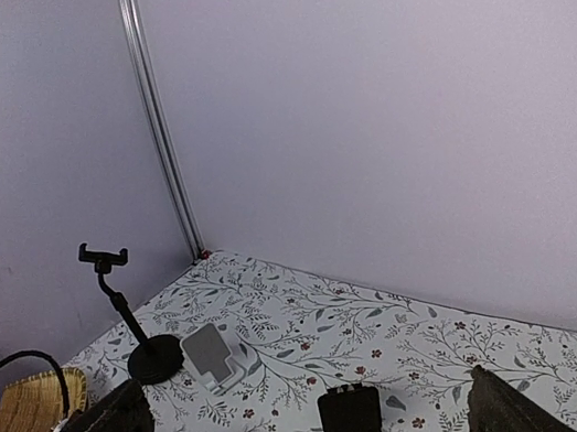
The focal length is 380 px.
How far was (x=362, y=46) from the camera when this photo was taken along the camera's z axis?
49.2 centimetres

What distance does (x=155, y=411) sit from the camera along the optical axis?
0.51 meters

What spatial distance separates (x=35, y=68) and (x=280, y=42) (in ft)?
1.58

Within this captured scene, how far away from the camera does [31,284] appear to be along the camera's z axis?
63.2 centimetres

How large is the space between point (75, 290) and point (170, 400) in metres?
0.36

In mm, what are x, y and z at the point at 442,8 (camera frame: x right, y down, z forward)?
(195, -266, 402)

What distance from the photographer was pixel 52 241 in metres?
0.67

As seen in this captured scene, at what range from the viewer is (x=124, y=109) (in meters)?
0.76

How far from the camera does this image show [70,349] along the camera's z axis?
27.81 inches

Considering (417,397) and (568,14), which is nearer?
(568,14)

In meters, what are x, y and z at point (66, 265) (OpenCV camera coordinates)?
(-0.469, 0.105, 0.697)

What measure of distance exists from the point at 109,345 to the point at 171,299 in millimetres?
173

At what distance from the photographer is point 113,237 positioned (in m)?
0.79

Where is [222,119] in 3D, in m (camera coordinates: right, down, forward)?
(-0.131, -0.189, 0.718)

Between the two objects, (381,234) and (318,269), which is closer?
(381,234)

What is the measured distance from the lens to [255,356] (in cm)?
58.9

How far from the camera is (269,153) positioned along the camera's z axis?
2.256 ft

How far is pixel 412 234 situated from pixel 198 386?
42.4 cm

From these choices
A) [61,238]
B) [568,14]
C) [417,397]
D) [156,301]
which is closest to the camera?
[568,14]

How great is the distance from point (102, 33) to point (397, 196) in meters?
0.69

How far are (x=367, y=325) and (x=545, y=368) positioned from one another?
0.980ft

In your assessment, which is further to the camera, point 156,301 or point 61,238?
point 156,301

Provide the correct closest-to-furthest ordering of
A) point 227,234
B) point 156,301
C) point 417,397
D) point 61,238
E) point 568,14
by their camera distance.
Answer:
point 568,14, point 417,397, point 61,238, point 156,301, point 227,234
